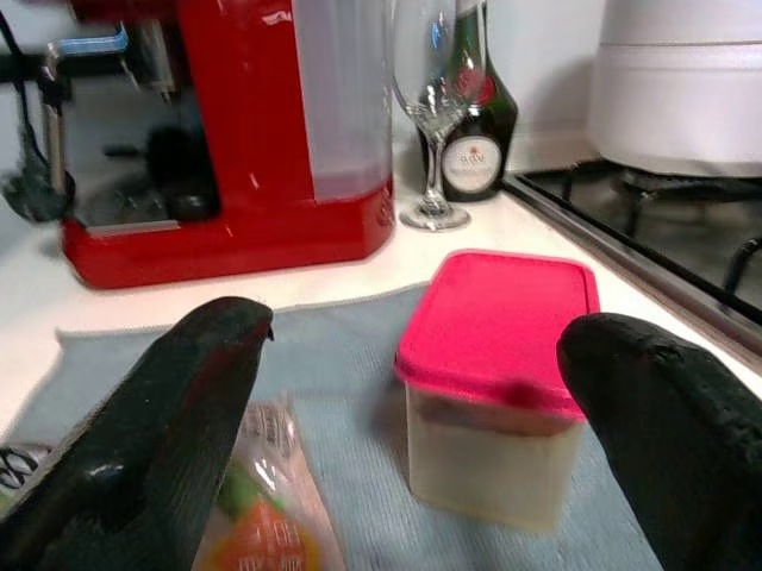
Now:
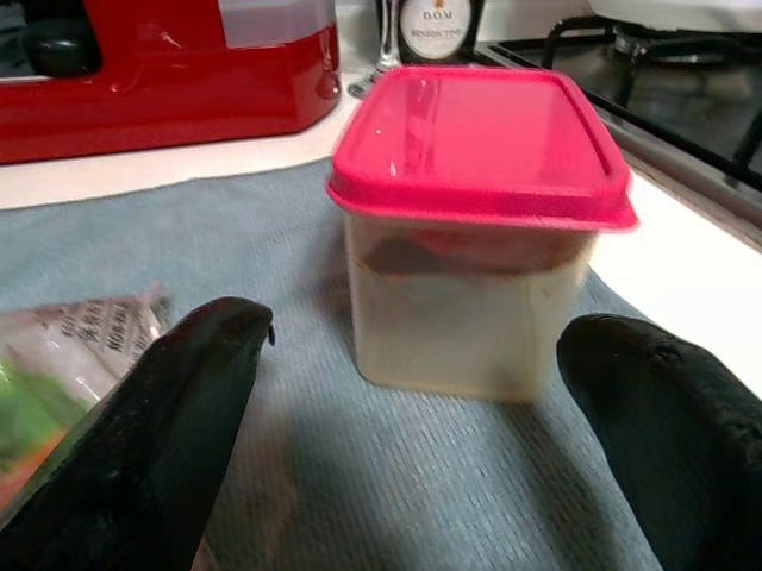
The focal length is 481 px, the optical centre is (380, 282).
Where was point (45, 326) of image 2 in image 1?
hidden
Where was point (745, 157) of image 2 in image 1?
[733, 286]
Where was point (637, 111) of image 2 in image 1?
[643, 240]
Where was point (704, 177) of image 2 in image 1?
[699, 303]
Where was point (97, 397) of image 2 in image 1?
[270, 475]
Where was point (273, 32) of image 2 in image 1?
[349, 188]
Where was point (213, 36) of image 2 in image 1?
[305, 192]
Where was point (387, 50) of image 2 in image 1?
[432, 186]
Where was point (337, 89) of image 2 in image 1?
[391, 218]
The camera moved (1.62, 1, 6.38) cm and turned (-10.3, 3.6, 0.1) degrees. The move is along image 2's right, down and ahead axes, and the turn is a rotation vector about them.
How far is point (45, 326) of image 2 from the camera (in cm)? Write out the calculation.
In image 1: hidden, so can't triangulate
Depth by eye ≈ 12.3 cm
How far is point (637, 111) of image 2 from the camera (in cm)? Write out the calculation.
In image 1: (643, 240)
Lens distortion: small
Corrected for the turn = (643, 240) rotated by (10.3, -3.6, -0.1) degrees = (612, 153)
Shift in y = 153 - 111 = 42 px
Pixels from centre = 153 - 282 = -129 px
Depth = (focal length · move down - pixels from centre · move ahead) / shift = (481 · 1 - (-129) · 6.38) / 42 = (481 - (-823.02)) / 42 = 1304.02 / 42 = 31.0 cm
